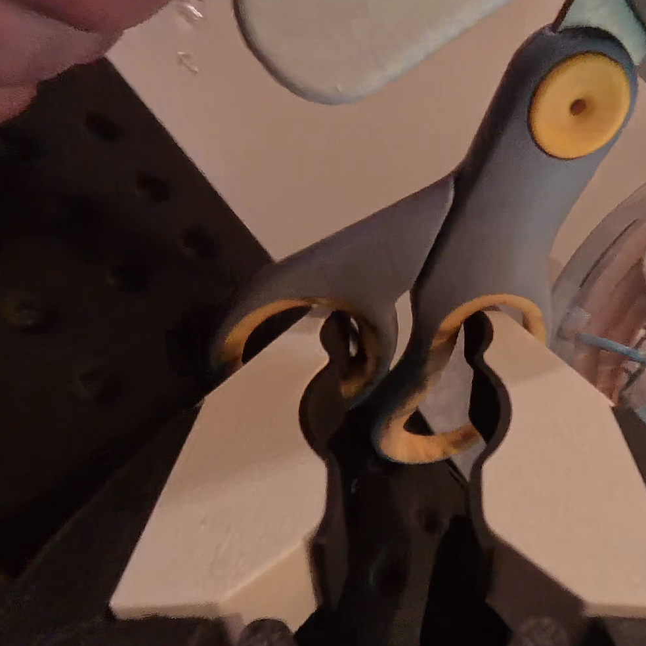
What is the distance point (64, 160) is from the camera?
15.7 centimetres

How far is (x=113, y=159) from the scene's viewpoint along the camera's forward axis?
0.543 feet

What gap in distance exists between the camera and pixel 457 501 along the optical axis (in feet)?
0.552

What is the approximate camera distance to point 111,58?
202 mm

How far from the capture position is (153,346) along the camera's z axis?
0.474ft

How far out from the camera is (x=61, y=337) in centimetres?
13.6

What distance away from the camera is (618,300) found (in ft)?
0.548

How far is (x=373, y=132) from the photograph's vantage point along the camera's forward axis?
245 mm

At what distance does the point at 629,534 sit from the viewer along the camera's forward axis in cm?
6.3

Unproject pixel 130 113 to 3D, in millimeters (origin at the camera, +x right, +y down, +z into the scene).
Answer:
(-55, -62, 177)
